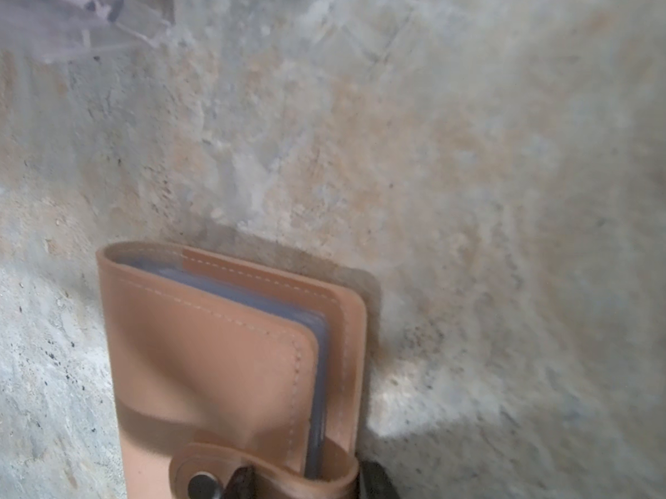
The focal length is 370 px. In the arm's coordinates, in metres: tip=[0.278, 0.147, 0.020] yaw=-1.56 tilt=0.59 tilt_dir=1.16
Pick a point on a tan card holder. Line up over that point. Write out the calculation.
Tan card holder: at (212, 364)
Where the gripper would land: (303, 487)
Offset right in the image ~ -0.034 m
Offset up in the image ~ 0.021 m
Image right, in the arm's axes = (cos(yaw), sin(yaw)) = (cos(-1.56), sin(-1.56)) = (0.011, -1.000)
Image up, in the arm's axes = (-sin(yaw), cos(yaw)) = (1.000, 0.011)
Move = offset right * image right + offset up * image up = -0.034 * (0.011, -1.000) + 0.021 * (1.000, 0.011) = (0.021, 0.034) m
Target = tip + move = (0.278, 0.147) + (0.021, 0.034) = (0.299, 0.181) m
Length of the move = sqrt(0.021**2 + 0.034**2) = 0.040 m
Lined up to begin with (within 0.02 m)? 0.040 >= 0.02, so no
